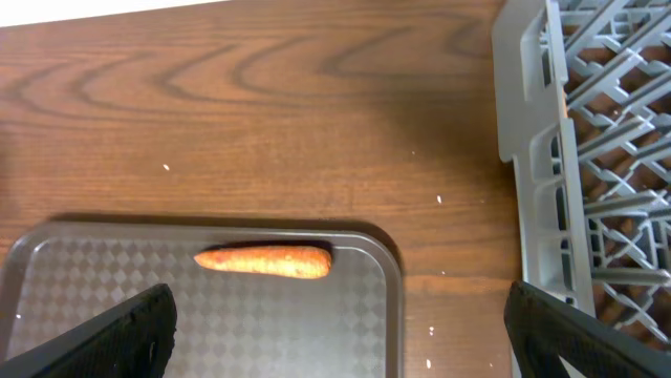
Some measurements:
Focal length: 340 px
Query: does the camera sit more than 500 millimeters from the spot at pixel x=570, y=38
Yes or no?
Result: No.
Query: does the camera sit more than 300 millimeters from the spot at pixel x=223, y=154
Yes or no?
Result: Yes.
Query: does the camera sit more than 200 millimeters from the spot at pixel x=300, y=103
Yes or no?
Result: Yes.
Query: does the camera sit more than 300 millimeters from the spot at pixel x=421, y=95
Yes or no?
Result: Yes.
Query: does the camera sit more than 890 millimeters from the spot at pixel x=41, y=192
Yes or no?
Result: No.
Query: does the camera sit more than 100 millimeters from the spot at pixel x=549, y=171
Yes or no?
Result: Yes.
